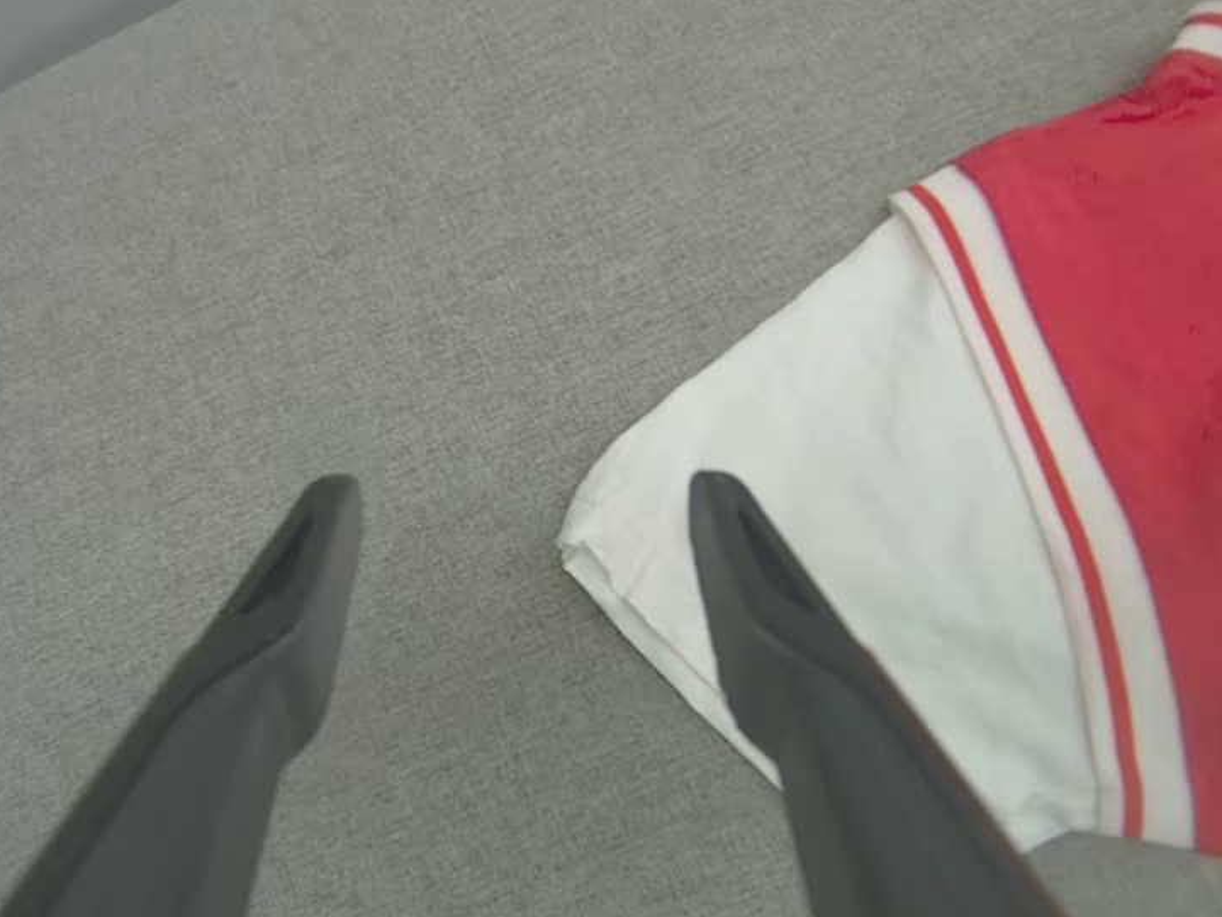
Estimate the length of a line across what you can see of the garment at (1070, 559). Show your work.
True span ≈ 16.9 cm
Endpoints: (1070, 114), (1070, 827)
Span in pixels = 827 - 114 = 713 px
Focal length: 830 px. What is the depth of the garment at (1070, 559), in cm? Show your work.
Depth = focal length · true span / span in pixels = 830 · 16.9 / 713 = 19.7 cm
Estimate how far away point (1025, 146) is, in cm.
19.7
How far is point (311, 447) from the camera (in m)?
0.22
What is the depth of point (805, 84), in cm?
21.9
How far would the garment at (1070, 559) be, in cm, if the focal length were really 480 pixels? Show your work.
Depth = focal length · true span / span in pixels = 480 · 16.9 / 713 = 11.4 cm
